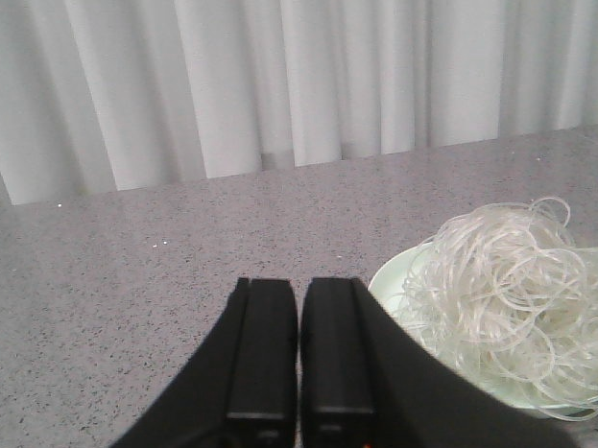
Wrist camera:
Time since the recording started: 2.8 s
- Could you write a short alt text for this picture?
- A dark gripper over a speckled grey surface, with a tangle of pale strands on a light green dish to the right and a white curtain behind.
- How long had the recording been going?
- 2.8 seconds
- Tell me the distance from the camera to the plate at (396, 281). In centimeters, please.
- Roughly 40.3 cm.
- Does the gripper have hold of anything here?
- It doesn't clearly appear to be holding anything, though something reddish is partly visible behind the fingertips.
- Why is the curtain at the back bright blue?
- It isn't blue; the curtain at the back is white.
